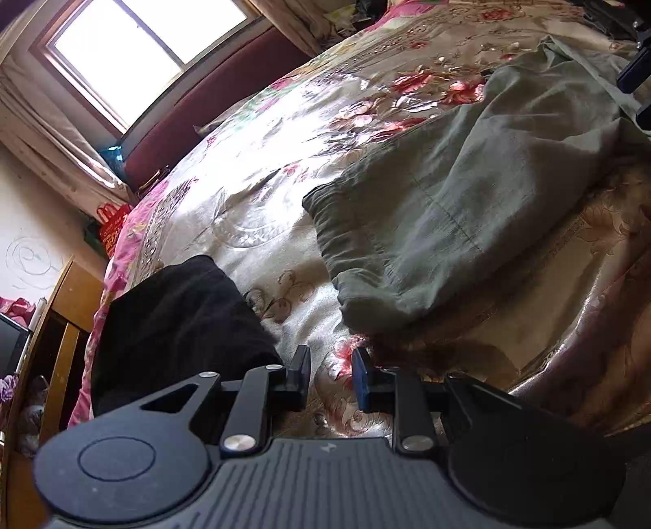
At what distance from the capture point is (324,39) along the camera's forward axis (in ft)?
5.519

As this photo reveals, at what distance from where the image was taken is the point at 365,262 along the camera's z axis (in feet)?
0.682

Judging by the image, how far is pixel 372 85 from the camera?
1.561 feet

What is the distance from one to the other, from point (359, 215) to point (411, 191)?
4.6 centimetres

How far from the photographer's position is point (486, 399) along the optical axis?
77 millimetres

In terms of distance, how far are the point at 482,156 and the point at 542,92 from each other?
5.70 inches

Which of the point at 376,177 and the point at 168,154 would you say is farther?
the point at 168,154

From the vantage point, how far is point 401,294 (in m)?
0.173

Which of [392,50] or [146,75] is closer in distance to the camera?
[392,50]

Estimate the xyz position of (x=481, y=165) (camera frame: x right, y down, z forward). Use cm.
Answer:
(10.2, -7.8, 17.3)

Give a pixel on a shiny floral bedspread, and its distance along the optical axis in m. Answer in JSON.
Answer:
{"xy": [252, 171], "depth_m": 0.480}

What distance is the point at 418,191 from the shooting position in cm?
22.2

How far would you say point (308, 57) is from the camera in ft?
5.671

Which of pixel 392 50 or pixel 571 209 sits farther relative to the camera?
pixel 392 50

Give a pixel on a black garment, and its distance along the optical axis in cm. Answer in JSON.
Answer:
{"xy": [179, 326], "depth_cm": 25.0}

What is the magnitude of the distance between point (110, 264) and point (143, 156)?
4.426 ft

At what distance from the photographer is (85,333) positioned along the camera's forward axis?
3.117 ft

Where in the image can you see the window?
(134, 53)

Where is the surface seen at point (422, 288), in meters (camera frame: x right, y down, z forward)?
(0.054, 0.004, 0.167)

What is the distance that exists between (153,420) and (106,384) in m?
0.259
